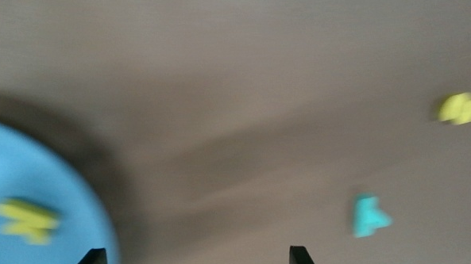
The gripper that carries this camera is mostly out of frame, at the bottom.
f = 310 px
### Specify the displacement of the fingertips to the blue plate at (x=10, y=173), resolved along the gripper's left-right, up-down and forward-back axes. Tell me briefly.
12.0cm left, 3.7cm up and 2.9cm forward in the hand's frame.

